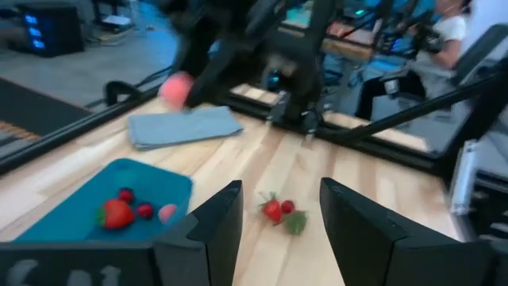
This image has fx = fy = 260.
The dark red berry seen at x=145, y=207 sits 31.8 centimetres from the gripper's fingertips.
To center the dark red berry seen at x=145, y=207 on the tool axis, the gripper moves 17.1 centimetres left and 15.5 centimetres down.
